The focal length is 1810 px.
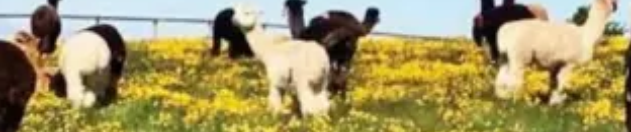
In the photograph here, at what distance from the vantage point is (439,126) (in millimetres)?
23061

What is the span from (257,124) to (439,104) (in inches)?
165

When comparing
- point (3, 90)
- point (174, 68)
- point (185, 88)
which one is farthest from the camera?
point (174, 68)

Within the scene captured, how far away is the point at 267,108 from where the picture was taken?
84.0 feet

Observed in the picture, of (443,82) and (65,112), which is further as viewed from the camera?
(443,82)

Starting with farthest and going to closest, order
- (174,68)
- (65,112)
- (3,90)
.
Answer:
(174,68), (65,112), (3,90)

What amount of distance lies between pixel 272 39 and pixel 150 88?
3091 millimetres

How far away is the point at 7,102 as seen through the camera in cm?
1915

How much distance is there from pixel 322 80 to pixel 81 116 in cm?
328

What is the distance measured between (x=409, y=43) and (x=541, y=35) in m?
19.6

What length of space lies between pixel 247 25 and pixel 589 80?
6.68 metres

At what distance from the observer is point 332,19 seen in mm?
31735

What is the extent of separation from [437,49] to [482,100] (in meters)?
15.2

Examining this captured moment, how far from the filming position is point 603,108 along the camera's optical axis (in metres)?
25.0

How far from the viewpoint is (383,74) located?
111 feet

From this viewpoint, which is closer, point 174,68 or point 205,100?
point 205,100

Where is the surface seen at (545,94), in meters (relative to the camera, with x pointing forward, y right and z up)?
(27.75, 3.52, -0.43)

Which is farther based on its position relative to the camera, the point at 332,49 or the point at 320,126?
the point at 332,49

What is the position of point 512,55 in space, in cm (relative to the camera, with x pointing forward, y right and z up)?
(2727, 297, 15)

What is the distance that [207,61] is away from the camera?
38551 mm

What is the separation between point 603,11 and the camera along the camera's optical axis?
27.9 metres

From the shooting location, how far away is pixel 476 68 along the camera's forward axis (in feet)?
115

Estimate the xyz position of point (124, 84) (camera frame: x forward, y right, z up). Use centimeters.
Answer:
(3134, -330, -31)
